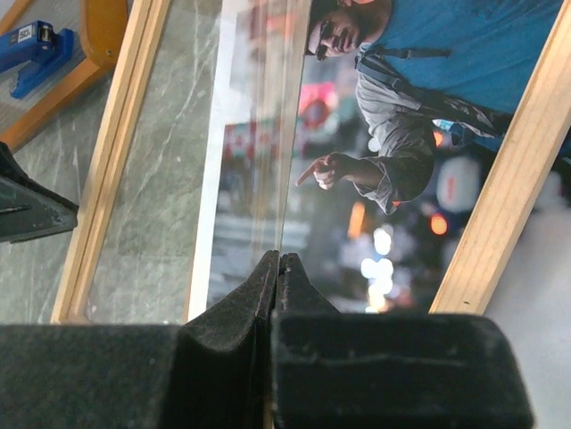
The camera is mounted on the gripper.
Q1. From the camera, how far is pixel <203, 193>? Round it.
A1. 28 cm

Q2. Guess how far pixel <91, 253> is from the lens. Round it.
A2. 37 cm

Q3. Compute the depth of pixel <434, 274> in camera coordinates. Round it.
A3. 18 cm

